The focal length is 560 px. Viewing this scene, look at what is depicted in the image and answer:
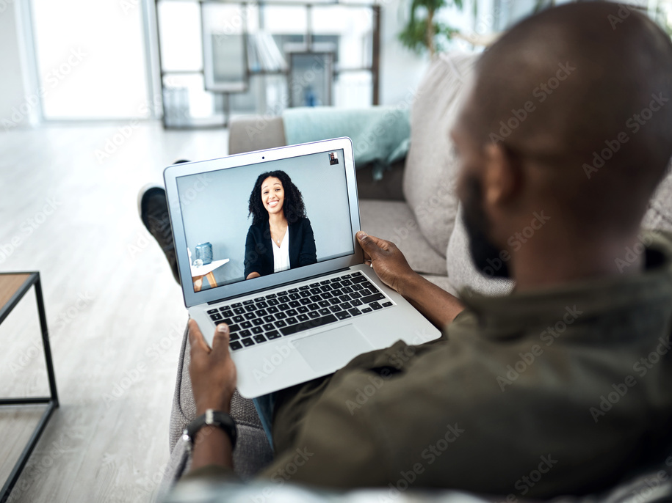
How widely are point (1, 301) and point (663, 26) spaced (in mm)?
1395

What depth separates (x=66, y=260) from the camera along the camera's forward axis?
2.49m

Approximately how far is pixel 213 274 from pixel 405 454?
0.62 meters

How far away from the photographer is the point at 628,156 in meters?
0.53

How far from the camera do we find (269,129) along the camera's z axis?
81.8 inches

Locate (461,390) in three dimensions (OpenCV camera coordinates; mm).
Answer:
(115, 128, 514)

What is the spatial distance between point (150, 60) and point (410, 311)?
4579mm

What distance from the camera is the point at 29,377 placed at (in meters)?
1.73

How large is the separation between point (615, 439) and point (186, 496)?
385 millimetres

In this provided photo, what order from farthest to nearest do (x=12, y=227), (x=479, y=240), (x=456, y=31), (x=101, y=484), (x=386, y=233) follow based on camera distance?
(x=456, y=31) > (x=12, y=227) > (x=386, y=233) > (x=101, y=484) > (x=479, y=240)

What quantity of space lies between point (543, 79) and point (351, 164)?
0.66 meters

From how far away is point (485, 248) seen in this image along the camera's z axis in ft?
2.21

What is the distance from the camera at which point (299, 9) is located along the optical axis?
4767 millimetres

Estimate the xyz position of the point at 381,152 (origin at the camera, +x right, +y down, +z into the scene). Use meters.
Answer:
(0.17, -0.37, 2.06)

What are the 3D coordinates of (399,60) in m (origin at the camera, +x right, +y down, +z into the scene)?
(0.58, -1.75, 5.12)

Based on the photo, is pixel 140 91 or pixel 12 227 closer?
pixel 12 227

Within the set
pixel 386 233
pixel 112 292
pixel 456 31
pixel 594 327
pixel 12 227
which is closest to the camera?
pixel 594 327

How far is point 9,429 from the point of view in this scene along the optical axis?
4.99 ft

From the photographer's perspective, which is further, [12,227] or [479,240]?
[12,227]

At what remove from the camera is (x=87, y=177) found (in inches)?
142

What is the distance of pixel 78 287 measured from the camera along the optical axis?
2269mm

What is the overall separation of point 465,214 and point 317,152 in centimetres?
54

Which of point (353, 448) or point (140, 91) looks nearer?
point (353, 448)
